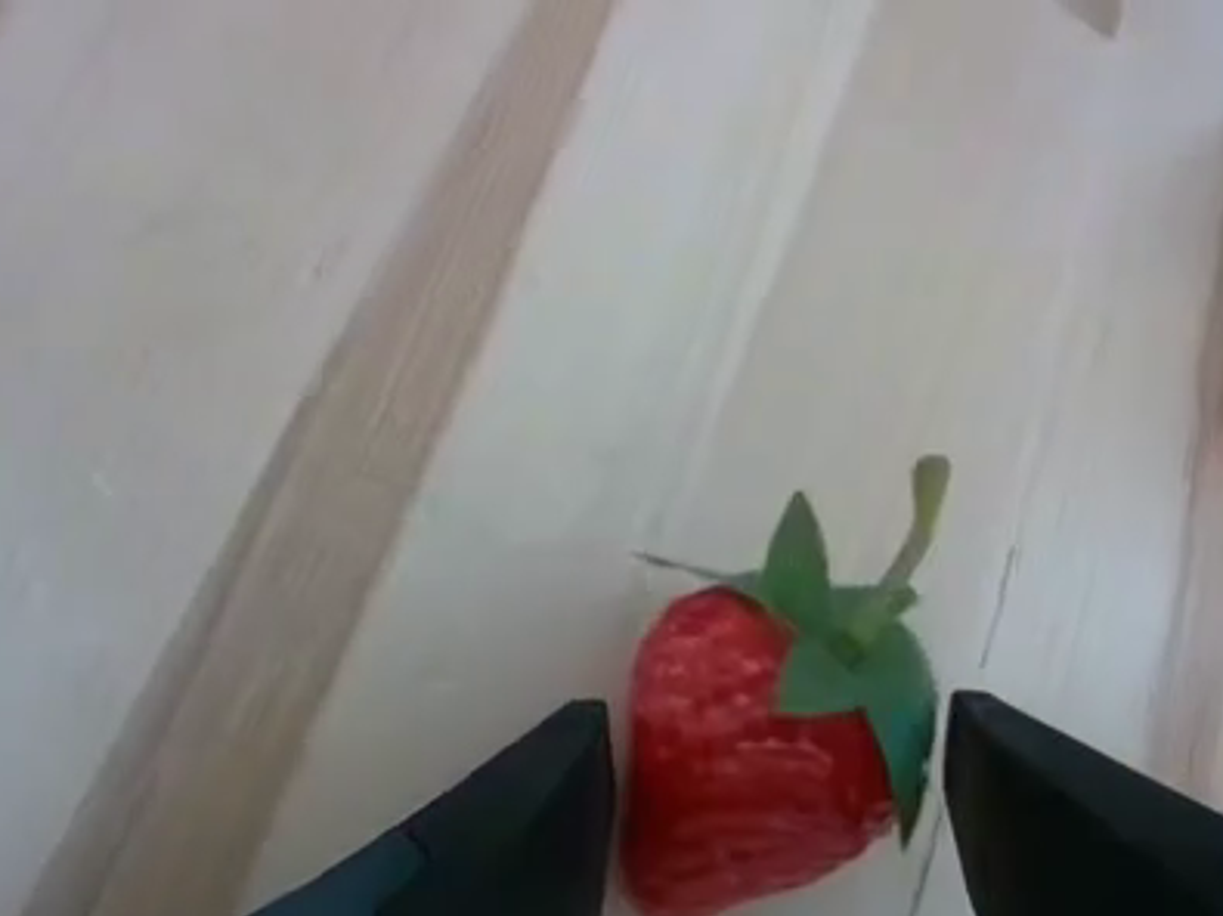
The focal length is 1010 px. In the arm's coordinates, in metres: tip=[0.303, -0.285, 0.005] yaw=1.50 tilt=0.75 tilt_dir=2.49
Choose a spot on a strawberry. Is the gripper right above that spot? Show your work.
Strawberry: pixel (769, 753)
Where the gripper would land: (772, 742)
Gap right in the image ≈ -0.006 m
Gap up in the image ≈ -0.002 m
Image right, in the arm's axes = (cos(yaw), sin(yaw)) = (cos(1.50), sin(1.50)) = (0.071, 0.997)
Image up, in the arm's axes = (-sin(yaw), cos(yaw)) = (-0.997, 0.071)
Move = gap right · image right + gap up · image up = -0.006 · (0.071, 0.997) + (-0.002) · (-0.997, 0.071) = (0.002, -0.006) m
Goal = tip + move = (0.303, -0.285) + (0.002, -0.006) = (0.305, -0.291) m
Distance to move = √(0.002² + (-0.006)²) = 0.006 m
Lined up (within 0.02 m)? 0.006 < 0.02, so yes
